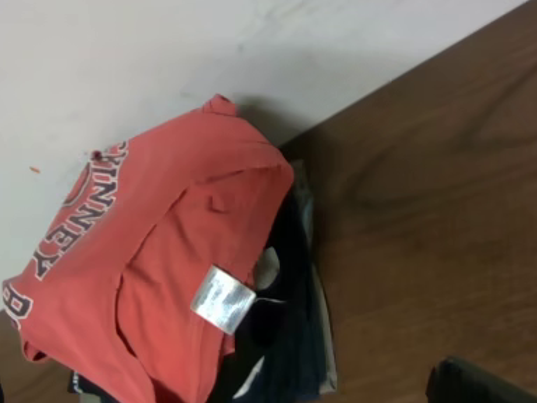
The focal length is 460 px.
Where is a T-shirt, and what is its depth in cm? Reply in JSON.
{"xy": [167, 213], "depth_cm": 32.6}
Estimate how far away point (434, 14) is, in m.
0.414
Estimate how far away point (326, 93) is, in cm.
47.0
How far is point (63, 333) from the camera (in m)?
0.337
